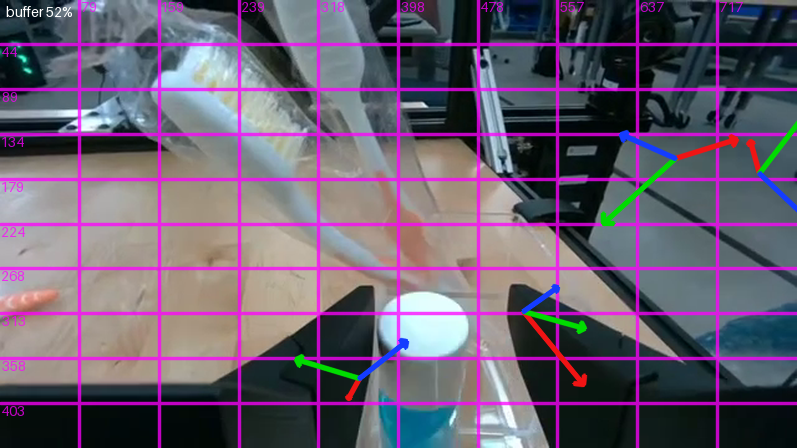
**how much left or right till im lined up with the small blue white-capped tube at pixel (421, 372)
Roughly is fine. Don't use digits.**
Left by six millimetres

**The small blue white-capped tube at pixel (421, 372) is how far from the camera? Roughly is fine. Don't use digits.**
Ninety millimetres

